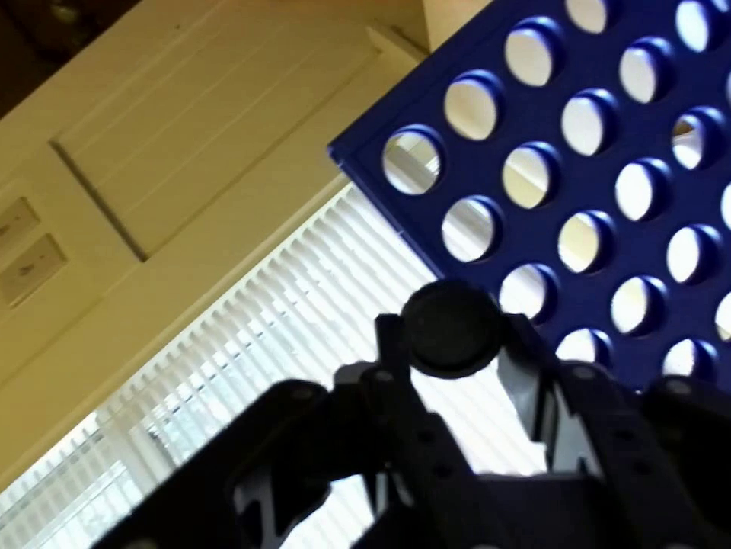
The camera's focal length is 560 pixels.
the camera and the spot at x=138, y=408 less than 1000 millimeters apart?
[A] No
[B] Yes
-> [B] Yes
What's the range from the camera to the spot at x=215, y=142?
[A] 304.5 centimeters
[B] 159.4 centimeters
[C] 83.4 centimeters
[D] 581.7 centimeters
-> [C] 83.4 centimeters
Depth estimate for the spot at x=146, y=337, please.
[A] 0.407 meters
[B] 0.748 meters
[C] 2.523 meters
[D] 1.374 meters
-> [B] 0.748 meters
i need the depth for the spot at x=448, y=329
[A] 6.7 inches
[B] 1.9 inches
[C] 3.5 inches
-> [A] 6.7 inches
